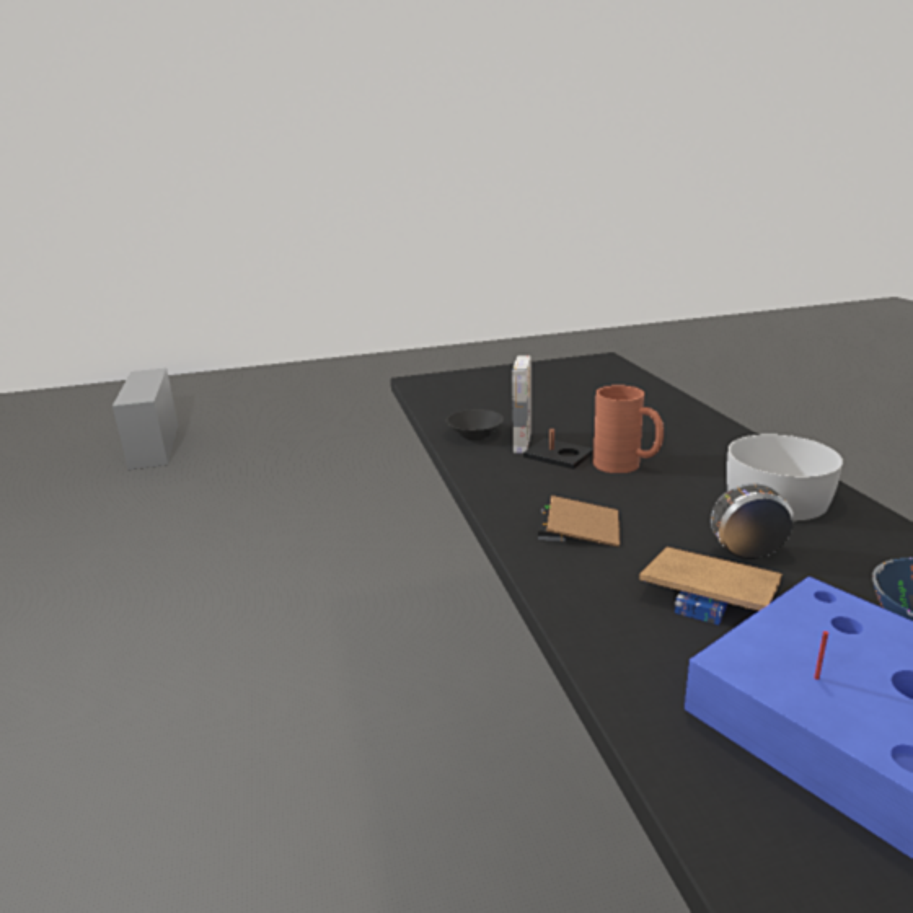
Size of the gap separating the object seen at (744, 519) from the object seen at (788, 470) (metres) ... 0.06
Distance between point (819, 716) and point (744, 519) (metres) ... 0.30
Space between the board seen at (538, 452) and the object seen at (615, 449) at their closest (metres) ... 0.01
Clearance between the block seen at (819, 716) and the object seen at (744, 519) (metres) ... 0.11
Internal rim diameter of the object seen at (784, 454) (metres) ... 0.13
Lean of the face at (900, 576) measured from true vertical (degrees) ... 25
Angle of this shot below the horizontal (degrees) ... 24
